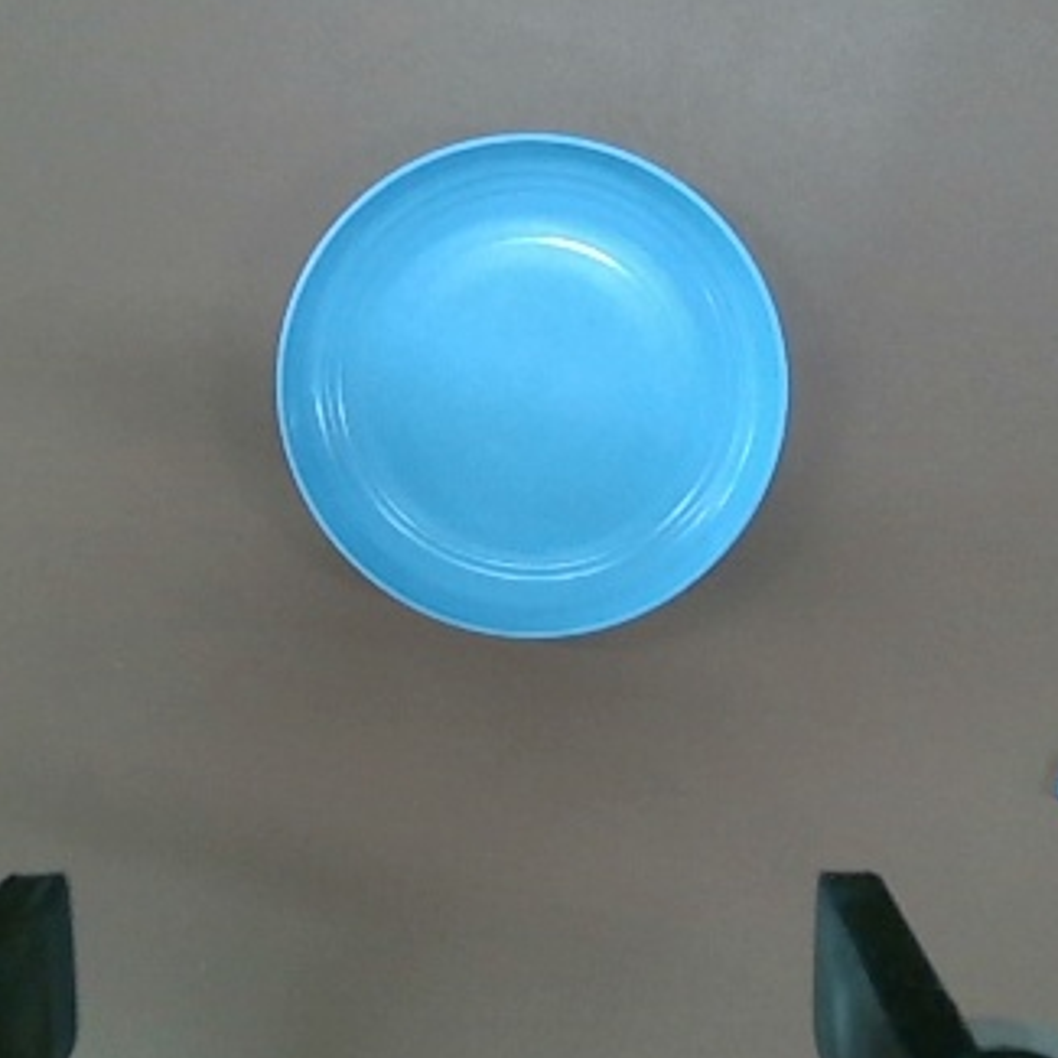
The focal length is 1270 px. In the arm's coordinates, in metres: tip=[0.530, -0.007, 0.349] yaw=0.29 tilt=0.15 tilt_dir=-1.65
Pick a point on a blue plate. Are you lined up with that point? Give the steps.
Blue plate: pixel (535, 346)
Where the gripper would land: (547, 384)
Offset right in the picture ≈ -0.004 m
Offset up in the picture ≈ 0.015 m
Picture right, in the arm's axes = (cos(yaw), sin(yaw)) = (cos(0.29), sin(0.29)) = (0.958, 0.286)
Picture up, in the arm's axes = (-sin(yaw), cos(yaw)) = (-0.286, 0.958)
Move = offset right * picture right + offset up * picture up = -0.004 * (0.958, 0.286) + 0.015 * (-0.286, 0.958) = (-0.008, 0.013) m
Target = tip + move = (0.530, -0.007) + (-0.008, 0.013) = (0.522, 0.006) m
Length of the move = sqrt((-0.008)^2 + 0.013^2) = 0.015 m
Lined up (within 0.02 m)? 0.015 < 0.02, so yes
